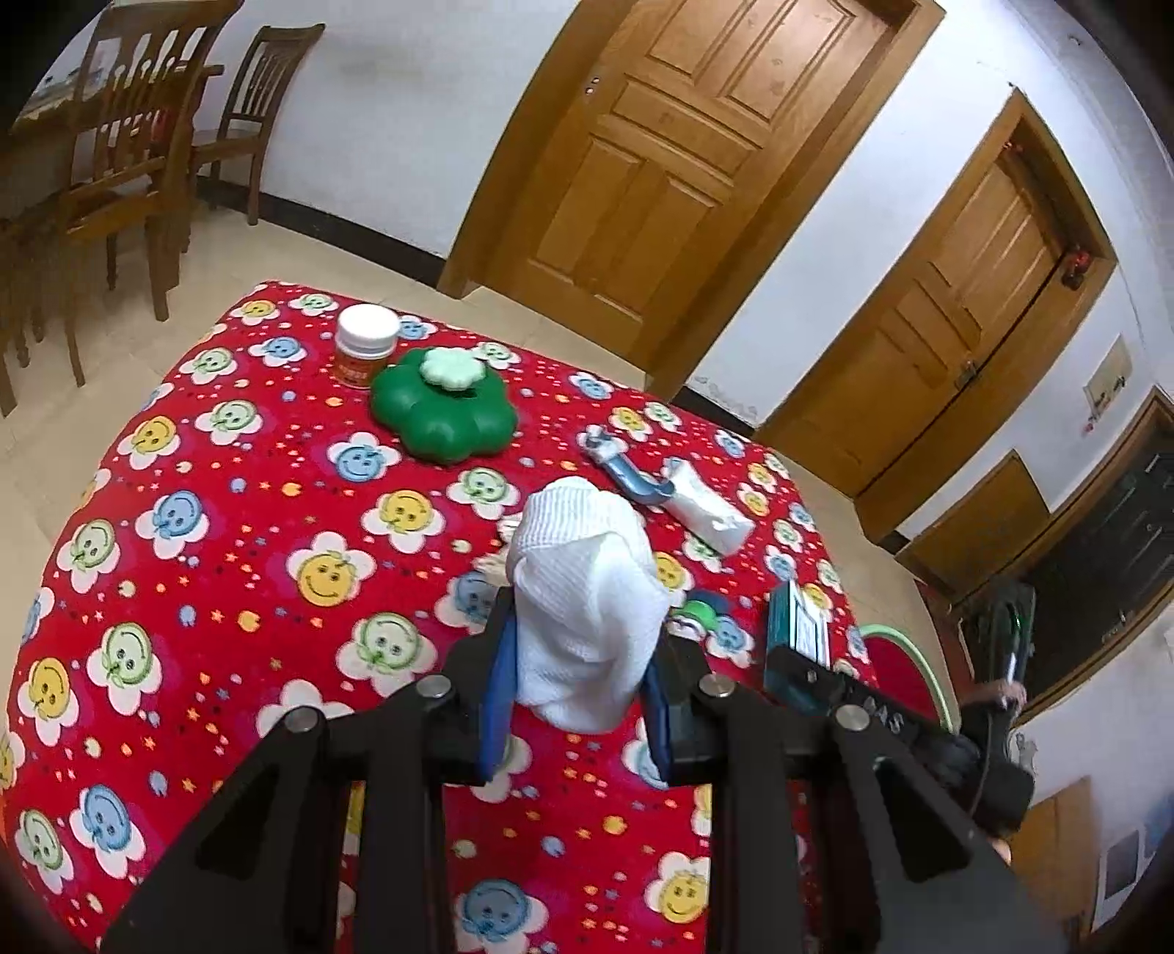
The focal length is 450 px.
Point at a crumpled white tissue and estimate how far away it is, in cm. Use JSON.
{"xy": [583, 588], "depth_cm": 9.8}
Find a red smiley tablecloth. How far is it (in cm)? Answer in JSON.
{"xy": [220, 529], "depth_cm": 15.9}
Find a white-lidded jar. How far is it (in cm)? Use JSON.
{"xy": [365, 354], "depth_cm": 24.5}
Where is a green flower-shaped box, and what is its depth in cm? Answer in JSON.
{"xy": [444, 412], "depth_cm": 25.0}
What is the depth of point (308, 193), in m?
1.269
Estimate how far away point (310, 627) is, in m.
0.157
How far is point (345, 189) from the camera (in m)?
1.267
